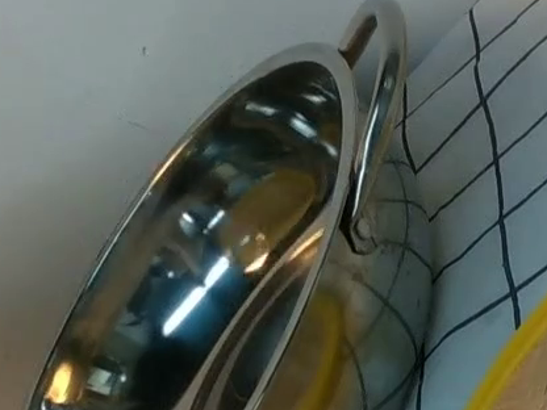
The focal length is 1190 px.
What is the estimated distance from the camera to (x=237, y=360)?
0.577 meters

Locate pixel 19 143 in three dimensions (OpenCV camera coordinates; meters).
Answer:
(-0.130, -0.031, 0.621)

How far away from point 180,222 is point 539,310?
0.803 feet

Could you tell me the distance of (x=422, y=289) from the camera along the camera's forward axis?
44.8 centimetres

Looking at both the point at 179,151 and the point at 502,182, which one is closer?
the point at 502,182

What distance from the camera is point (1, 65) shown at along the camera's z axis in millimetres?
594

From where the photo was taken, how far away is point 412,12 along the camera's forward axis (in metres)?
0.579

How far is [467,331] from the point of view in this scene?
426 millimetres

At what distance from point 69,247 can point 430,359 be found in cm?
28.6

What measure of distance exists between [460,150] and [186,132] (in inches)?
5.55

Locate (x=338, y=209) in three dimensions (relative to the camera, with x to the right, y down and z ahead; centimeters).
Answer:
(2.2, 0.2, 40.5)

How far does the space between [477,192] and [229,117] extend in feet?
0.451

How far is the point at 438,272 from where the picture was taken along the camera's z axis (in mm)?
464

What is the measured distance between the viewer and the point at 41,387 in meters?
0.580

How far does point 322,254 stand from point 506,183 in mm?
95

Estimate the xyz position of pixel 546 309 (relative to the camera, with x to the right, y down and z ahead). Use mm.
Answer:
(86, 33, 371)

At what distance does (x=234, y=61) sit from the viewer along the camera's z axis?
596 mm

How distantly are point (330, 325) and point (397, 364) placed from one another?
4.1 cm

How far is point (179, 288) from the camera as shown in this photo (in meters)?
0.586
